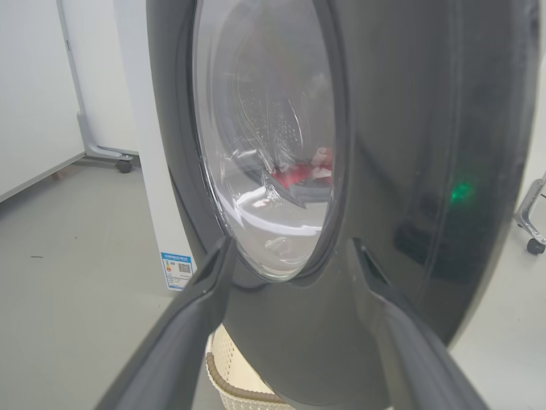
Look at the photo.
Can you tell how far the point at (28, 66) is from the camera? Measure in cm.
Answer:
89.4 centimetres
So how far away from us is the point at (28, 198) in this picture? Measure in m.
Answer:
0.998 metres
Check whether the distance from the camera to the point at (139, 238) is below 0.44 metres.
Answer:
no
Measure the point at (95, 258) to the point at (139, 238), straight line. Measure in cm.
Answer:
12.6 centimetres
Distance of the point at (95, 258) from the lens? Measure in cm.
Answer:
76.7 centimetres
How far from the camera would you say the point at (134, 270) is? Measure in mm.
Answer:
739 millimetres
